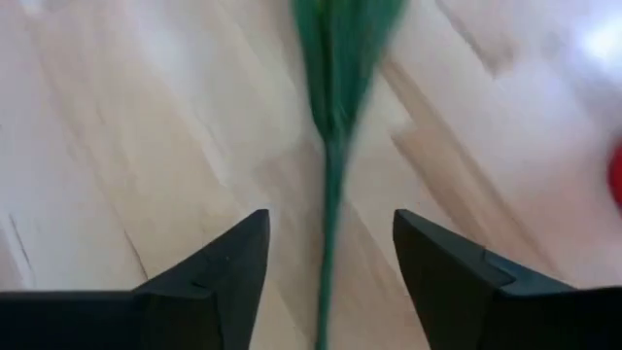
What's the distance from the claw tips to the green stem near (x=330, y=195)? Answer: approx. 1.0 in
